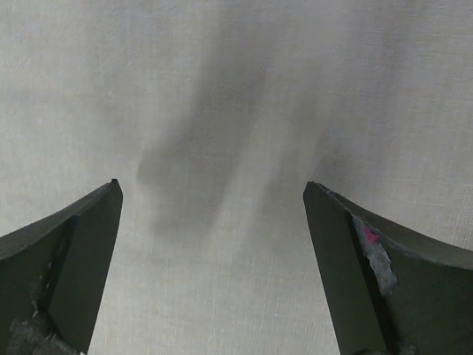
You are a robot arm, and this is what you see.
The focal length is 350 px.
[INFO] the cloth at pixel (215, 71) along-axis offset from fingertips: 1.5 inches.
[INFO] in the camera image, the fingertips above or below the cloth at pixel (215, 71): Below.
